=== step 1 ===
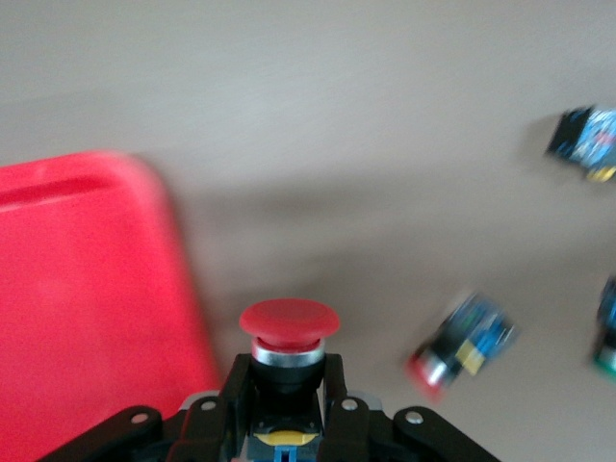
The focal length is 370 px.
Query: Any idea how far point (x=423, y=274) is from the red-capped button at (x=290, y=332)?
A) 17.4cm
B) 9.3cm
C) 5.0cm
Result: A)
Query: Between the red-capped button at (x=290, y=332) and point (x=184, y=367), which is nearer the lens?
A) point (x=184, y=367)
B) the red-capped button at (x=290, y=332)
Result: B)
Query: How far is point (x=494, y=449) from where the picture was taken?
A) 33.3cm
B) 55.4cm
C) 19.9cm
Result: A)
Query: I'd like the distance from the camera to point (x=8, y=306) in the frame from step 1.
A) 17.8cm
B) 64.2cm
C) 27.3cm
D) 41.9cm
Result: C)
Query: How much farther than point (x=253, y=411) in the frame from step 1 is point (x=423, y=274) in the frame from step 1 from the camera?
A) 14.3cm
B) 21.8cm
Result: A)
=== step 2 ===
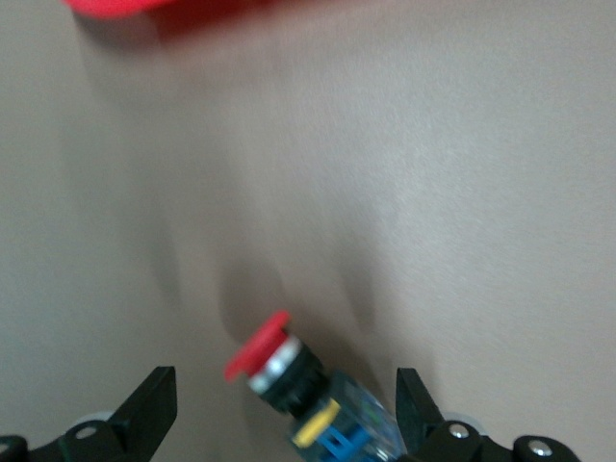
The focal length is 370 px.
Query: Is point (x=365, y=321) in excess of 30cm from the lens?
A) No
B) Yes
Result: A)
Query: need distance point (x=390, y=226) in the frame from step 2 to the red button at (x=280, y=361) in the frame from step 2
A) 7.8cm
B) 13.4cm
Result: A)
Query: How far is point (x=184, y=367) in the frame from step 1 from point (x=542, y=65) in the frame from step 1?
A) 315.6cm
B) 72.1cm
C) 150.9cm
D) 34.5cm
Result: D)
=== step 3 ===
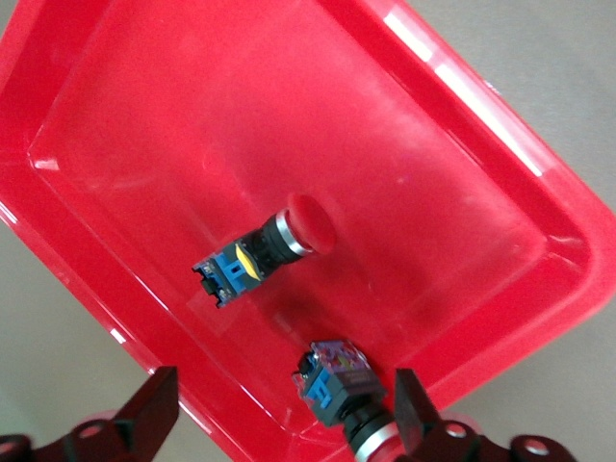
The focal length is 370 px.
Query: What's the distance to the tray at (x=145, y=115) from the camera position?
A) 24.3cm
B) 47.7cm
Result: A)
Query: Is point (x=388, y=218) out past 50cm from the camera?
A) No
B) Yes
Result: A)
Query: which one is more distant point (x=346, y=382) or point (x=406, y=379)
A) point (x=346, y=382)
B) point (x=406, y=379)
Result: A)
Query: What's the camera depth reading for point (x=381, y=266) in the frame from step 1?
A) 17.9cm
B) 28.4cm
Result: B)
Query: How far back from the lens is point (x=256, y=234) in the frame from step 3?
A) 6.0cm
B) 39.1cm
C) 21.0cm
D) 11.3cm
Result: C)
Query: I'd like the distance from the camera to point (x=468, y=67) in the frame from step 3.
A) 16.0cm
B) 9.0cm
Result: A)
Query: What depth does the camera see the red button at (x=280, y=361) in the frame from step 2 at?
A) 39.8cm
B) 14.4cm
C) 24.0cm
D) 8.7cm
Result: B)
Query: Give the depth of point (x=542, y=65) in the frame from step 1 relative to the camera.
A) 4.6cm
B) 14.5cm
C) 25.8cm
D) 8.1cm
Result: C)
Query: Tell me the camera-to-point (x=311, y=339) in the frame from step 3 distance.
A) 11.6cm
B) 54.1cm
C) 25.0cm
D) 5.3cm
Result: C)
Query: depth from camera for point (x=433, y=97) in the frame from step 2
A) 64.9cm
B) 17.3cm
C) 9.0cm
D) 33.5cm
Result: B)
